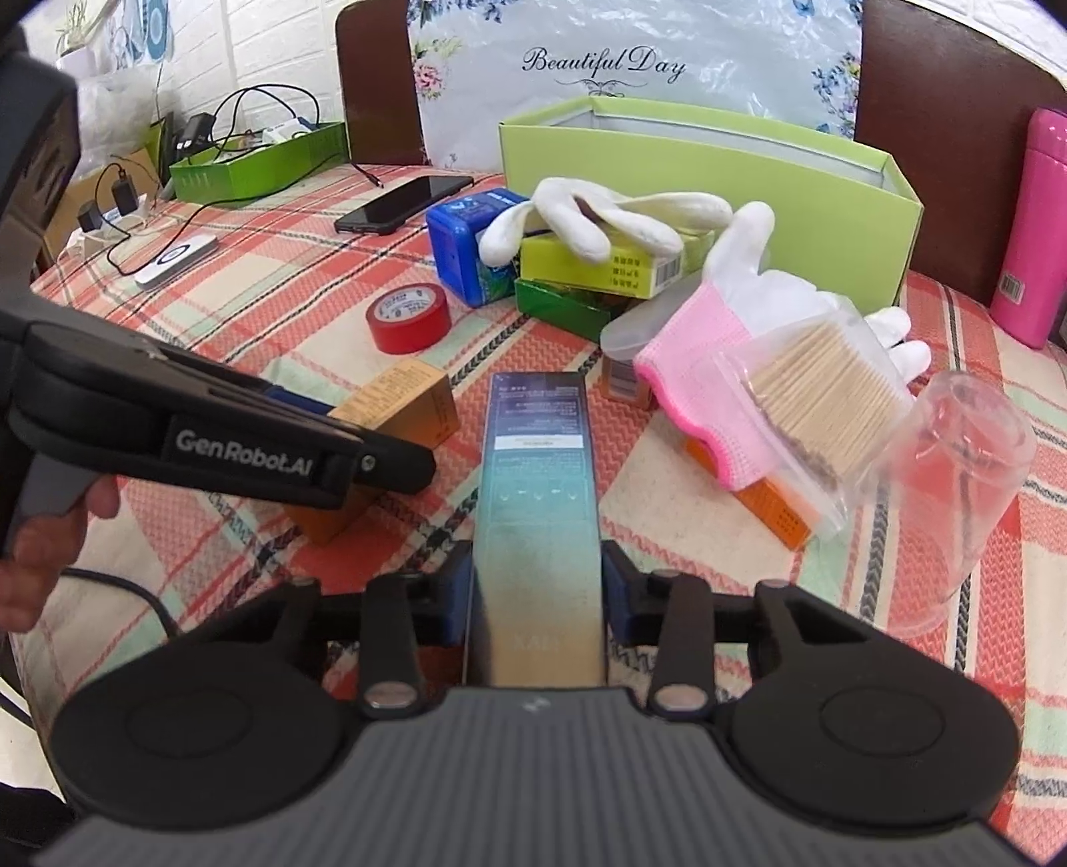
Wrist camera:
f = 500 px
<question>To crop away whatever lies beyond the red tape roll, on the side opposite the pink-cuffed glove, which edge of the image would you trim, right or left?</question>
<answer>left</answer>
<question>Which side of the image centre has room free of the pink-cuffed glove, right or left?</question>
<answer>left</answer>
